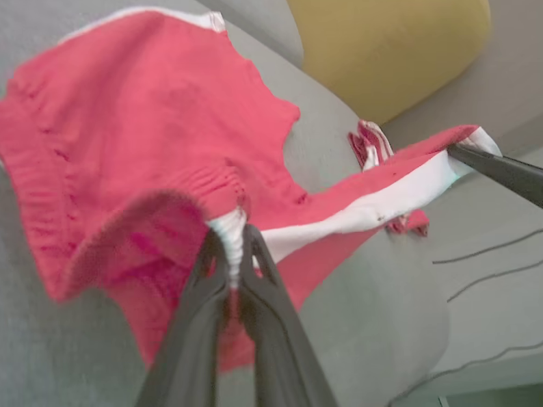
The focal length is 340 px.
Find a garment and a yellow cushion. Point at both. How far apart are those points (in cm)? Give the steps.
Garment: at (133, 130), depth ~ 21.0 cm
Yellow cushion: at (388, 3), depth ~ 66.9 cm
Offset in the image plane ~ 53.1 cm
Depth offset = 66.9 - 21.0 = 45.9 cm
Total distance = sqrt(offset in the image plane**2 + depth offset**2) = sqrt(53.1**2 + 45.9**2) = 70.2 cm
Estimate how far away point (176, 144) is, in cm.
23.4
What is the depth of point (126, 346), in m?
0.166
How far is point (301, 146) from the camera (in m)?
0.411
